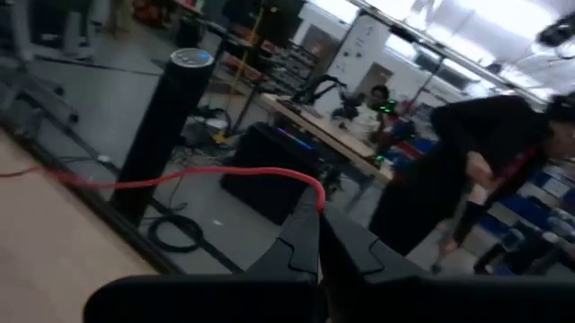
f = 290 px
Query: how about the point at (120, 262), is it farther than 0.3 m from the camera
Result: yep
Query: The point at (119, 143) farther than the point at (167, 211) by? Reply in plain English.
Result: Around 0.4 m deeper.
Query: Estimate depth: the point at (172, 231). Reply in plain English.
Result: Maybe 1.6 m.
Query: what's the real distance the point at (142, 189) to the point at (121, 219)
Reply in plain English.
Result: Looks like 0.7 m.
Query: What depth does the camera see the point at (121, 219) at? Reply in plain English.
Result: Its depth is about 0.5 m.
